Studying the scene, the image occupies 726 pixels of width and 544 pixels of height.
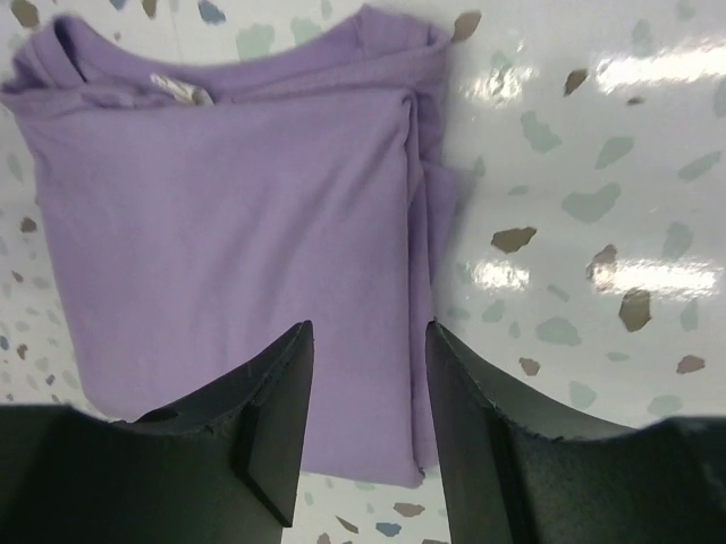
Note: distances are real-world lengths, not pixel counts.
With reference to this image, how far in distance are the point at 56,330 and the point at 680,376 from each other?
41.1cm

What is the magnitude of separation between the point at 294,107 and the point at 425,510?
0.803ft

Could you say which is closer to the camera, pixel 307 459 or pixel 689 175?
pixel 689 175

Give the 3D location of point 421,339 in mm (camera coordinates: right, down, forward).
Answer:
(24, 29, 217)

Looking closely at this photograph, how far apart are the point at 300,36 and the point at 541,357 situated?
0.188 meters

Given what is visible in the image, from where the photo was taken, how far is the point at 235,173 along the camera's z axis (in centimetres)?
21.6

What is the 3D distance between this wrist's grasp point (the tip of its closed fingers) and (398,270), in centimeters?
5.8

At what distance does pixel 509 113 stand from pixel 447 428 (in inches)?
5.31

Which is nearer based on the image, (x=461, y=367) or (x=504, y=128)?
(x=461, y=367)

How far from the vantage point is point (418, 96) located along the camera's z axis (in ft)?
0.596

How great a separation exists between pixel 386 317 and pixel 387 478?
0.100 m

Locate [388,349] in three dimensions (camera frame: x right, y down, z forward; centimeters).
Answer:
(0.8, 3.4, 21.7)

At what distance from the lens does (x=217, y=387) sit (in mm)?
90

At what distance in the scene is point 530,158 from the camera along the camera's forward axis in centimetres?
18.7

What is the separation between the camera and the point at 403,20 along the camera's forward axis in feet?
0.602

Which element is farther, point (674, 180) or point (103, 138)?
point (103, 138)

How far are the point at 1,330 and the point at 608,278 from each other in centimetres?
45.3

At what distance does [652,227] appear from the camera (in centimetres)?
18.0

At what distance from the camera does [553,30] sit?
168 millimetres

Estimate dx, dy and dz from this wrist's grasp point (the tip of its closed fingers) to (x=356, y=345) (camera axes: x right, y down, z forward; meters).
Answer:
(-0.006, 0.015, 0.073)

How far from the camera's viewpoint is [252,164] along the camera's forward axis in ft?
0.695

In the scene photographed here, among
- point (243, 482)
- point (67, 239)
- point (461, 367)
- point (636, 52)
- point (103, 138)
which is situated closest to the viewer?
point (243, 482)

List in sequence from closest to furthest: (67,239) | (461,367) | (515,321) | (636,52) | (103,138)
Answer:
(461,367) → (636,52) → (515,321) → (103,138) → (67,239)

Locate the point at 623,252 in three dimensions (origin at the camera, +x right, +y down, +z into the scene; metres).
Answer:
(0.106, -0.011, 0.187)

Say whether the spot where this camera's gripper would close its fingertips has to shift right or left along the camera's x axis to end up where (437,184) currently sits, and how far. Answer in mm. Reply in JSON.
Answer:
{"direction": "right", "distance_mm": 30}

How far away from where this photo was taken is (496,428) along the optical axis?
67 mm

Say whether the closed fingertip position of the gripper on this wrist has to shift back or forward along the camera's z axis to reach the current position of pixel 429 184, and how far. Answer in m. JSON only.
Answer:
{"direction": "forward", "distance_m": 0.047}
